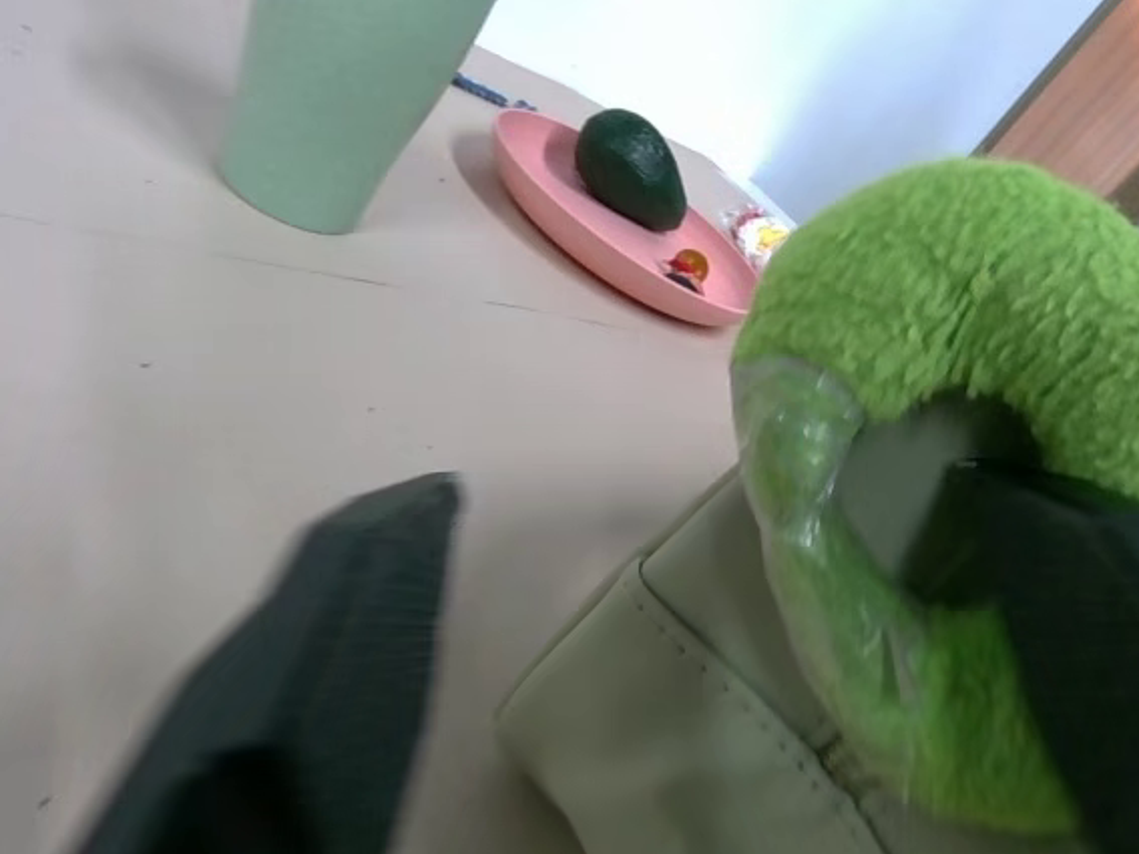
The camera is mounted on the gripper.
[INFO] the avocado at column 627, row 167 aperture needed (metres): 0.051
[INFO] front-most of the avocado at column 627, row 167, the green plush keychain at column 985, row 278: green plush keychain
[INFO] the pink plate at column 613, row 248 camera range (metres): 0.402
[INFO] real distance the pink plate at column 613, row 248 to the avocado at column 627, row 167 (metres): 0.087
